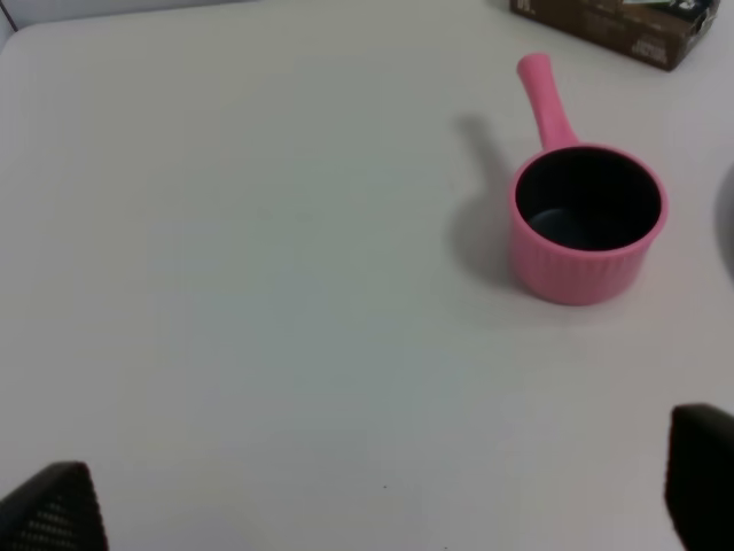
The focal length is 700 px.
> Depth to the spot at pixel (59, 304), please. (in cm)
47.8
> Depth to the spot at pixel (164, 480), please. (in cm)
39.1
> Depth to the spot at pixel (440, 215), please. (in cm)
50.0
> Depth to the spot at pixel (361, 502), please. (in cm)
37.3
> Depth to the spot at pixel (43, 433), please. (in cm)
41.6
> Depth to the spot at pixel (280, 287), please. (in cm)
47.2
